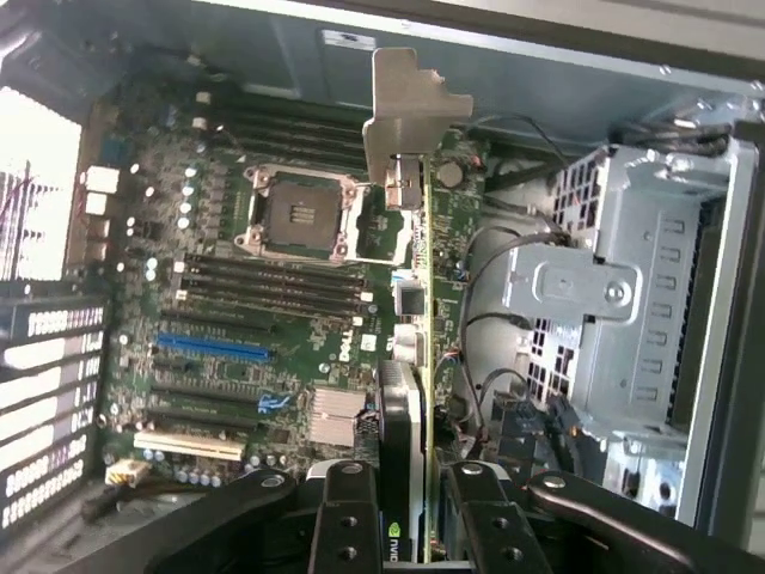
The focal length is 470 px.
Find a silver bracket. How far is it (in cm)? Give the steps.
Pixel: (556, 284)
Edge pixels: (508, 276), (633, 294)
Size in pixels = sqrt((633 - 508)**2 + (294 - 276)**2) = 126 px
Real size ~ 8.6 cm
Depth = focal length * real size / size in pixels = 470 * 8.6 / 126 = 32.1 cm
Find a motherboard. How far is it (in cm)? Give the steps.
Pixel: (261, 262)
Edge pixels: (104, 269), (457, 329)
Size in pixels = sqrt((457 - 104)**2 + (329 - 269)**2) = 358 px
Real size ~ 29.1 cm
Depth = focal length * real size / size in pixels = 470 * 29.1 / 358 = 38.2 cm
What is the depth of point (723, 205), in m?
0.298
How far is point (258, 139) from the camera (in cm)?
37.9
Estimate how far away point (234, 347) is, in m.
0.378
